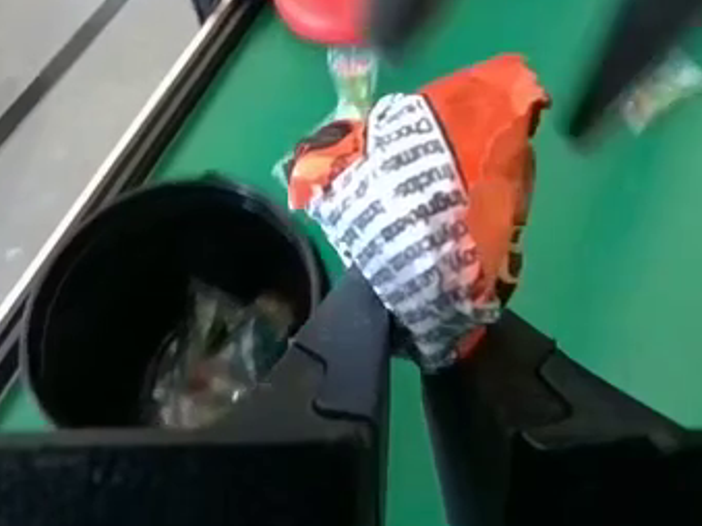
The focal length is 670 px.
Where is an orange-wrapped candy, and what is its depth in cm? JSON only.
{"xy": [408, 179], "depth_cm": 7.9}
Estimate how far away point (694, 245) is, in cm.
42.1
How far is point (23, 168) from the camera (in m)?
1.65
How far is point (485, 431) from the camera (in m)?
0.07
